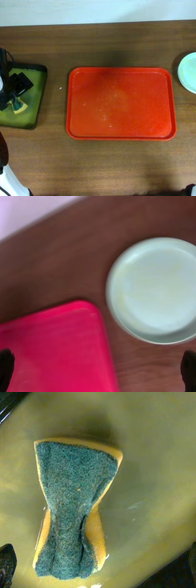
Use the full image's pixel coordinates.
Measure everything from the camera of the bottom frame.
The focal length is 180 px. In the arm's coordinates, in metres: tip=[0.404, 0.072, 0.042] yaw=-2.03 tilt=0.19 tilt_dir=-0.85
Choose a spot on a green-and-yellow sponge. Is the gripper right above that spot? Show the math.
Green-and-yellow sponge: at (72, 509)
Going straight down, the gripper lands at: (98, 520)
Gap right in the image ≈ -0.018 m
Gap up in the image ≈ 0.016 m
Image right, in the arm's axes = (cos(yaw), sin(yaw)) = (cos(-2.03), sin(-2.03)) = (-0.443, -0.896)
Image up, in the arm's axes = (-sin(yaw), cos(yaw)) = (0.896, -0.443)
Move = gap right × image right + gap up × image up = -0.018 × (-0.443, -0.896) + 0.016 × (0.896, -0.443) = (0.022, 0.009) m
Target = tip + move = (0.404, 0.072) + (0.022, 0.009) = (0.426, 0.081) m
Length of the move = √(0.022² + 0.009²) = 0.024 m
Lined up (within 0.02 m)? 0.024 ≥ 0.02, so no
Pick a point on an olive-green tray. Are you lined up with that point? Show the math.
Olive-green tray: at (185, 457)
Going straight down, the gripper lands at: (98, 520)
Gap right in the image ≈ 0.065 m
Gap up in the image ≈ 0.046 m
Image right, in the arm's axes = (cos(yaw), sin(yaw)) = (cos(-2.03), sin(-2.03)) = (-0.443, -0.896)
Image up, in the arm's axes = (-sin(yaw), cos(yaw)) = (0.896, -0.443)
Move = gap right × image right + gap up × image up = 0.065 × (-0.443, -0.896) + 0.046 × (0.896, -0.443) = (0.012, -0.079) m
Target = tip + move = (0.404, 0.072) + (0.012, -0.079) = (0.416, -0.007) m
Length of the move = √(0.012² + (-0.079)²) = 0.080 m
Lined up (within 0.02 m)? 0.080 ≥ 0.02, so no
